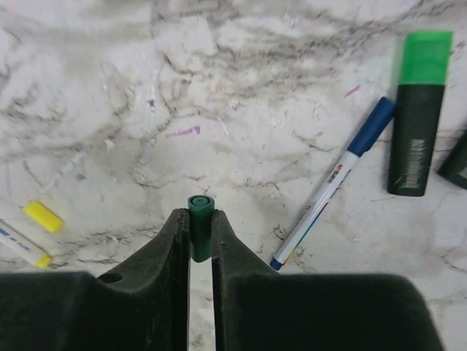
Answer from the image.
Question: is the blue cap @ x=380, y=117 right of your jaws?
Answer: yes

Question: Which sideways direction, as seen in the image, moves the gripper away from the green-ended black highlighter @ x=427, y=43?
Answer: left

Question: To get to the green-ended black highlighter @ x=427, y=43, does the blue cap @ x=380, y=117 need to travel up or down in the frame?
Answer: up

